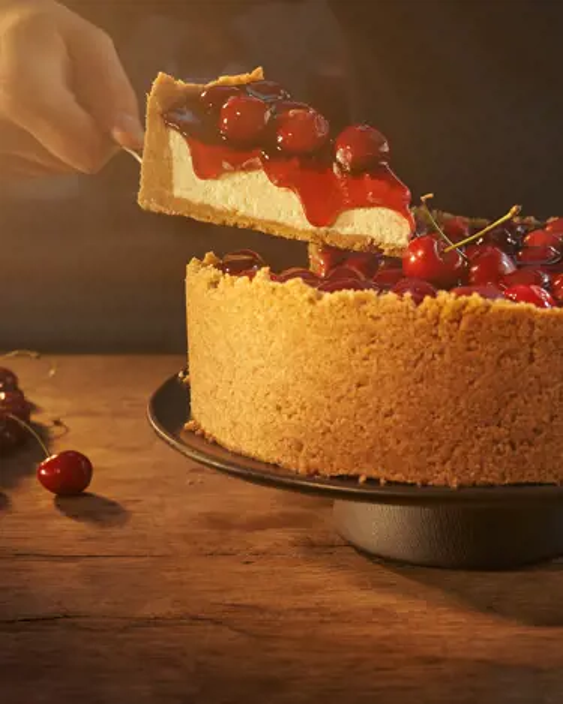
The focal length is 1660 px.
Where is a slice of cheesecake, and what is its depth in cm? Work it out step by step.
Location: (270, 165)
Opposite edges: (147, 123), (409, 213)
Size in the image = √((409 − 147)² + (213 − 123)²) = 277 px
True size ≈ 11.8 cm
Depth = focal length × true size / size in the image = 1660 × 11.8 / 277 = 70.7 cm
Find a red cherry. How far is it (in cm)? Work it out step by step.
Location: (433, 261)
Opposite edges: (406, 251), (464, 275)
Size in the image = √((464 − 406)² + (275 − 251)²) = 63 px
True size ≈ 2.3 cm
Depth = focal length × true size / size in the image = 1660 × 2.3 / 63 = 60.6 cm
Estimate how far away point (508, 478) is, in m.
0.576
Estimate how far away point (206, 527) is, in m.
0.640
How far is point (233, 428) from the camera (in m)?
0.613
